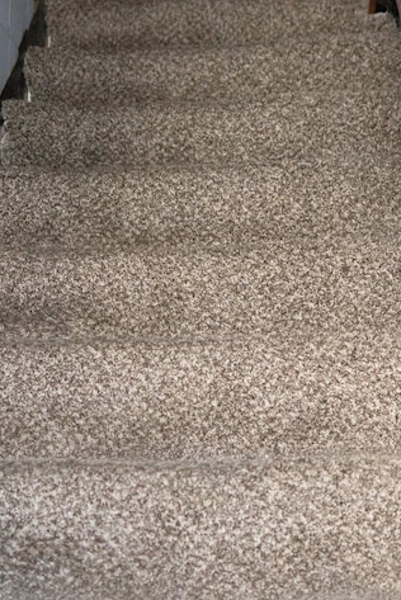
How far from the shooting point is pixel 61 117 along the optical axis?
255 centimetres

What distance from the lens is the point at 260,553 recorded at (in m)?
1.47

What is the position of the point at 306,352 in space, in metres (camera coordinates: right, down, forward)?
(0.19, 0.10, 1.71)

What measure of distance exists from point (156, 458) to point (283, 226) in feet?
2.35

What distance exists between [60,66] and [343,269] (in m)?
1.28

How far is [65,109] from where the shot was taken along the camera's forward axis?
102 inches

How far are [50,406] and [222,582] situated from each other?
495mm

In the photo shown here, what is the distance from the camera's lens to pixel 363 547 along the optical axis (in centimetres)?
147

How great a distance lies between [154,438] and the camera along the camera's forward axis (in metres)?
1.71

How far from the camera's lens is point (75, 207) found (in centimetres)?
226

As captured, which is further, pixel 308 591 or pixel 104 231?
pixel 104 231

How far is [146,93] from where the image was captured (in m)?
2.65

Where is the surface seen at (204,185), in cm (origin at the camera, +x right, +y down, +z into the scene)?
(1, -27, 223)

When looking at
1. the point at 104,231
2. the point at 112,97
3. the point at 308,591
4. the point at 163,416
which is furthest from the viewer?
the point at 112,97

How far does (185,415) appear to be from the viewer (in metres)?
1.72

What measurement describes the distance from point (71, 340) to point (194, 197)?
533 millimetres

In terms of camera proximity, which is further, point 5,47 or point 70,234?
point 5,47

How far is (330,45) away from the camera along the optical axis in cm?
264

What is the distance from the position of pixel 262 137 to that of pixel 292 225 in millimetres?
352

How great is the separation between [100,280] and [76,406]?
35 centimetres

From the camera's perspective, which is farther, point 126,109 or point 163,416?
point 126,109

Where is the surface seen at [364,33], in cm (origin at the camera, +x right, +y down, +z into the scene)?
(47, -75, 266)

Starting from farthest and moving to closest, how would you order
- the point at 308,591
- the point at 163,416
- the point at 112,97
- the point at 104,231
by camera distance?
the point at 112,97 > the point at 104,231 > the point at 163,416 > the point at 308,591
